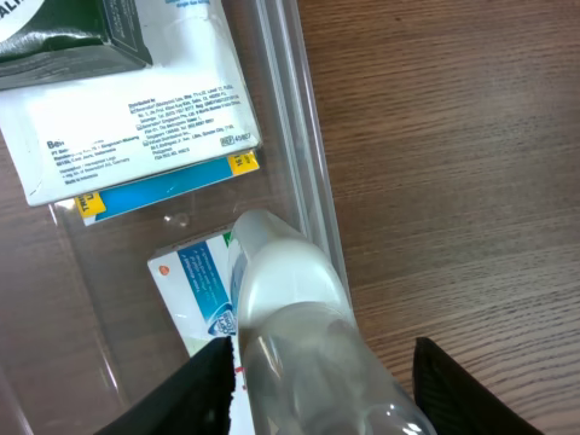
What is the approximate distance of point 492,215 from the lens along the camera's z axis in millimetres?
234

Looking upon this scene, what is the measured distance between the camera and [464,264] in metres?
0.238

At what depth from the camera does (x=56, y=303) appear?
0.721ft

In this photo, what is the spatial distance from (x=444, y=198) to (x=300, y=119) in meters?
0.098

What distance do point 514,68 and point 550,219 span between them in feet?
0.323

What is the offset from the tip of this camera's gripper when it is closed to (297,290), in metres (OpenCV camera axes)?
(-0.006, -0.015, 0.009)

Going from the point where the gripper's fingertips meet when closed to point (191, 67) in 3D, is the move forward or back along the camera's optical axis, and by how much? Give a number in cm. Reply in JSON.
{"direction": "forward", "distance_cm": 3.3}

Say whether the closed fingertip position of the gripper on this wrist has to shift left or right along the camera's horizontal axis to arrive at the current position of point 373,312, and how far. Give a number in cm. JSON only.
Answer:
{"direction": "right", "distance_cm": 4.4}

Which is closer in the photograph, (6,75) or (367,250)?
(6,75)

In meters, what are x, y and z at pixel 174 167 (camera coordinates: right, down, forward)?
(-0.039, -0.017, 0.136)

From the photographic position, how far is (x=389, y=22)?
20.6 centimetres

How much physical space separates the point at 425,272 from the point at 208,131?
0.164 metres

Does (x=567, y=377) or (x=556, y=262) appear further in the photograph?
(x=567, y=377)

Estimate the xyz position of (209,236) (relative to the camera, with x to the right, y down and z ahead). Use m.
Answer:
(-0.039, 0.009, 0.198)

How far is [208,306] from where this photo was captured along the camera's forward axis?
0.193m

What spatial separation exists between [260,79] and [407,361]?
0.638 feet

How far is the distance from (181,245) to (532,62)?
0.727 feet

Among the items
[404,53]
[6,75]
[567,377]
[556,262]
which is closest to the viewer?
[6,75]

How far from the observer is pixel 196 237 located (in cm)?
21.9

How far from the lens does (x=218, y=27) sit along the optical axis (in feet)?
0.418

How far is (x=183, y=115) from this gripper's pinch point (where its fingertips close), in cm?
8.8

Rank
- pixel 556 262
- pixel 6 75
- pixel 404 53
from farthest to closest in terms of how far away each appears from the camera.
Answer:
pixel 556 262
pixel 404 53
pixel 6 75

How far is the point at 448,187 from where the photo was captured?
227mm

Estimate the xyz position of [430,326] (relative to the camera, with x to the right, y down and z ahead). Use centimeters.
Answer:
(9.1, 7.1, 24.5)

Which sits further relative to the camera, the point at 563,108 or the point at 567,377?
the point at 567,377

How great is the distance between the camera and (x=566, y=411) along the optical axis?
0.890 ft

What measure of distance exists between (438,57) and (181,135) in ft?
0.507
